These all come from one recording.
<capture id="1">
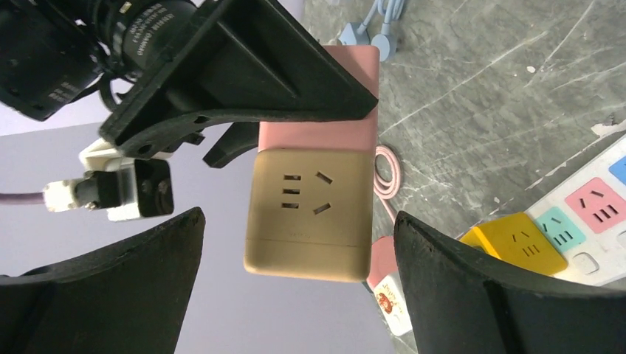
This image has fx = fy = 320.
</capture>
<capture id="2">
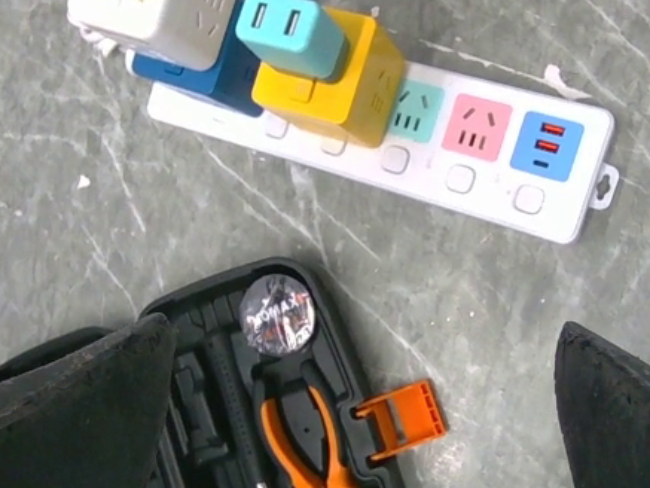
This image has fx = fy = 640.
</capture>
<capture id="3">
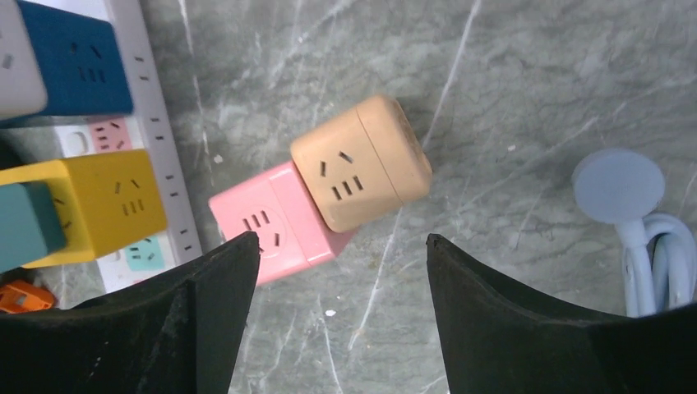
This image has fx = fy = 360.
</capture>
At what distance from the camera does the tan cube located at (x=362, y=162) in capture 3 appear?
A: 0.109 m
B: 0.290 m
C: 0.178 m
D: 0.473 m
C
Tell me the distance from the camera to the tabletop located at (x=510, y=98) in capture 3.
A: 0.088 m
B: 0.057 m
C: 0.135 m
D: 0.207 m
D
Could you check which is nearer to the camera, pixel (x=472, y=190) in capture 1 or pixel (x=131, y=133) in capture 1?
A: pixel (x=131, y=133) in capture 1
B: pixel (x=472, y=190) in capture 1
A
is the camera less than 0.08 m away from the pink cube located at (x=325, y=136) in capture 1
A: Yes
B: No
B
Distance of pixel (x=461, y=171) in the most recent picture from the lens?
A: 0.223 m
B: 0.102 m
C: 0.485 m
A
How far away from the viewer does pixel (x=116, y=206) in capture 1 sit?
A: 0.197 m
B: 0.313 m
A
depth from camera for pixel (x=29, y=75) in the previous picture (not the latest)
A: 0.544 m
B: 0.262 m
A
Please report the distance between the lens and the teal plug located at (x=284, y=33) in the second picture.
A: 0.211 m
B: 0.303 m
B
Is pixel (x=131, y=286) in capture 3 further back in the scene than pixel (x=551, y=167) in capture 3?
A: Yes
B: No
B
